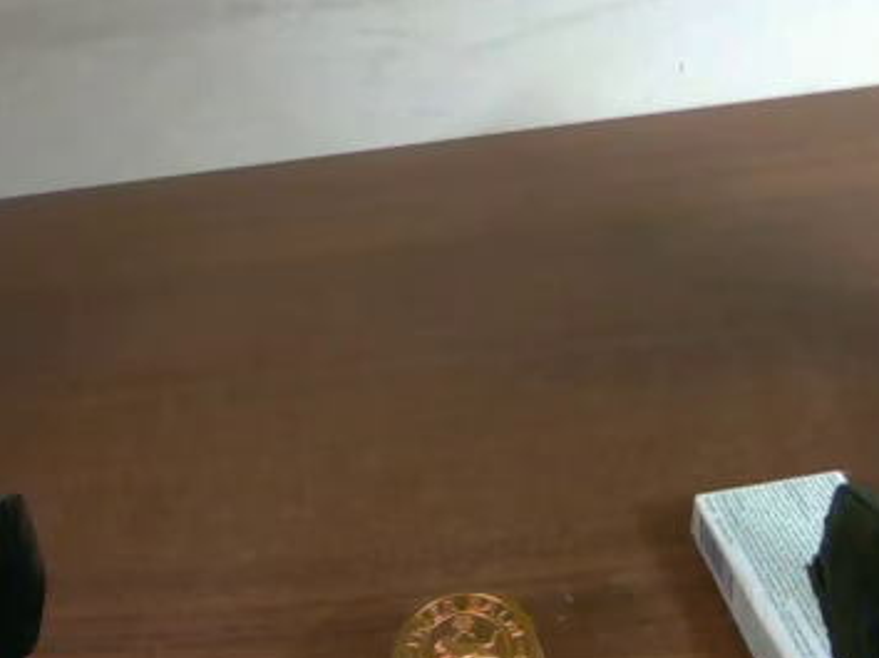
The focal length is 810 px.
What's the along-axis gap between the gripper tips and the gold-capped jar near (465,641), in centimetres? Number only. 7.0
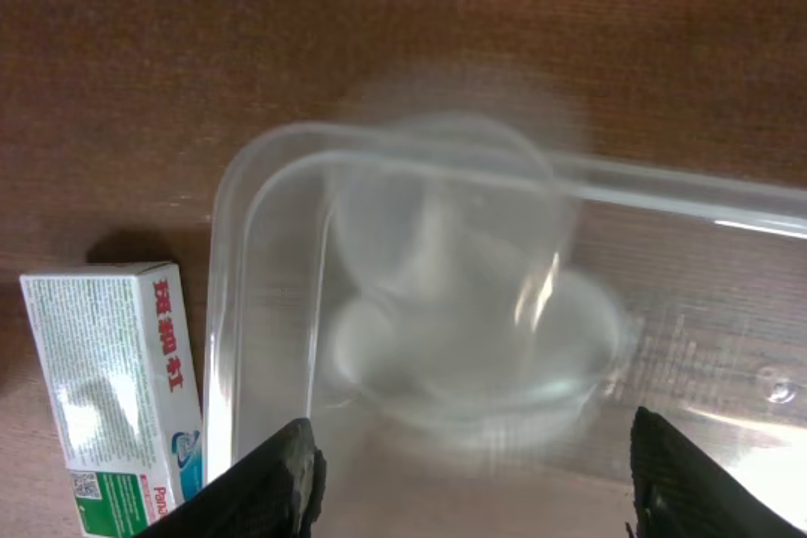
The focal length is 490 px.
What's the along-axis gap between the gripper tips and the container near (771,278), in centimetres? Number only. 8.3
